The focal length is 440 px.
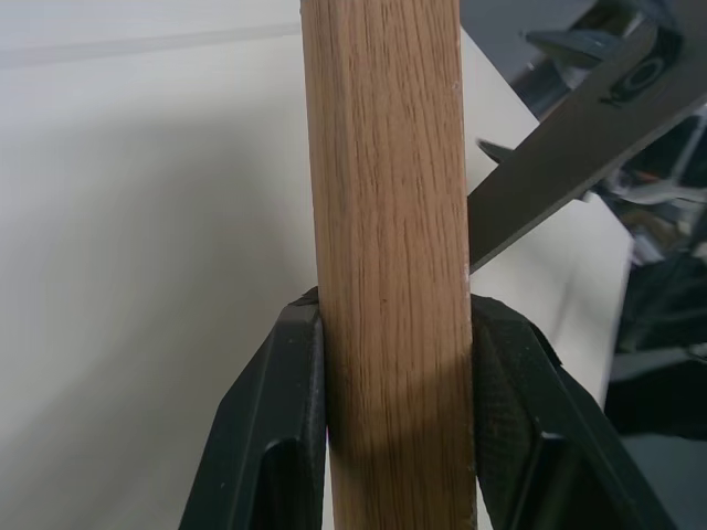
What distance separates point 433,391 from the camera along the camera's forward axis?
77 millimetres

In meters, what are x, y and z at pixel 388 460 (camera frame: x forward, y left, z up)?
(0.077, -0.006, -0.035)

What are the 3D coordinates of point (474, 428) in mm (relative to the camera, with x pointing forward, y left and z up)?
(79, -22, -30)

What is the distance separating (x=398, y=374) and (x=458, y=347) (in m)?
0.012

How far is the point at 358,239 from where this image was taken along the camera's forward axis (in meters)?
0.081

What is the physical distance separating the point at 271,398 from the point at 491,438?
1.47 inches

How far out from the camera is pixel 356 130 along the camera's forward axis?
0.084 metres

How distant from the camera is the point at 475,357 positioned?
0.080 meters

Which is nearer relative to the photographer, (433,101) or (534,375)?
(534,375)

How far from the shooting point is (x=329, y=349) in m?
0.082

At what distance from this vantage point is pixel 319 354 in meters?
0.079

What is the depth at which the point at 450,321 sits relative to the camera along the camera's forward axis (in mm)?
78

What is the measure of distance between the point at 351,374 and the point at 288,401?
0.056ft

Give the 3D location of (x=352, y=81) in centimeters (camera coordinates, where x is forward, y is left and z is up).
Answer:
(8.5, 0.0, 3.7)

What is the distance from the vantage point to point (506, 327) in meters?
0.079

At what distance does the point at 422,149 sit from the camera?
0.085 m

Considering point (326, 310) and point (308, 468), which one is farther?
point (326, 310)

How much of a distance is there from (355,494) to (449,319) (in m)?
0.037

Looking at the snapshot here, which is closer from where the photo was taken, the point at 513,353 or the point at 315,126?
the point at 513,353
